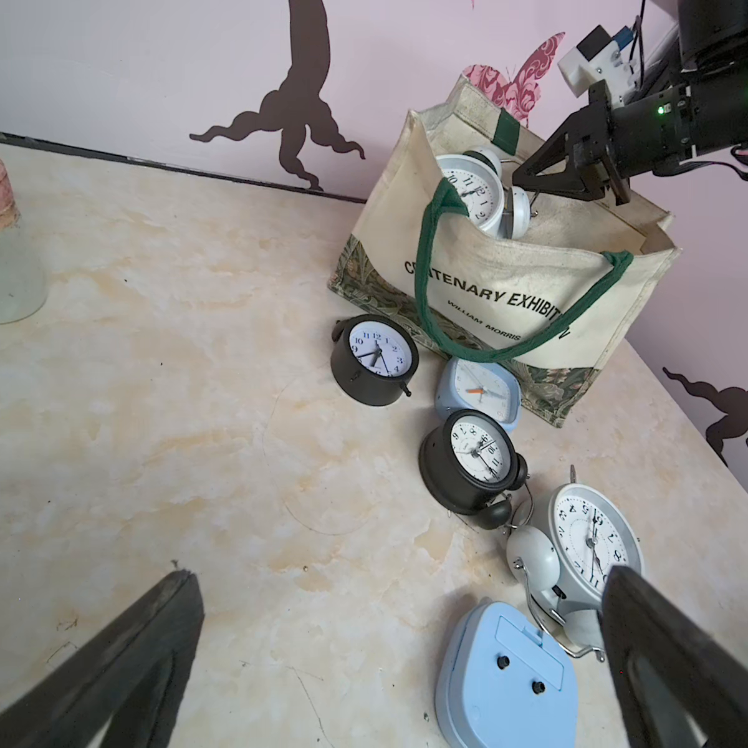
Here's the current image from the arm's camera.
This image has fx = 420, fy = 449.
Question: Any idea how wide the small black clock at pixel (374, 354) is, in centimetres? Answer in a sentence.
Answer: Side to side, the width of the small black clock at pixel (374, 354) is about 9.1 cm.

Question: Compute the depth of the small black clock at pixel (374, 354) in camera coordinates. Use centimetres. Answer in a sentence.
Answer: From the lens, the small black clock at pixel (374, 354) is about 43.4 cm away.

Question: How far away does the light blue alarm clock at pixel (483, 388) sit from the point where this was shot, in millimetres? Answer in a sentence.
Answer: The z-distance from the camera to the light blue alarm clock at pixel (483, 388) is 476 mm.

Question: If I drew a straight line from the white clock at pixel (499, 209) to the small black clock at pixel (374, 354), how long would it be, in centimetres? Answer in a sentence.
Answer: The direct distance between the white clock at pixel (499, 209) and the small black clock at pixel (374, 354) works out to 18.2 cm.

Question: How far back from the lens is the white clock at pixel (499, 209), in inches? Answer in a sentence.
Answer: Along the camera's viewing axis, the white clock at pixel (499, 209) is 16.1 in out.

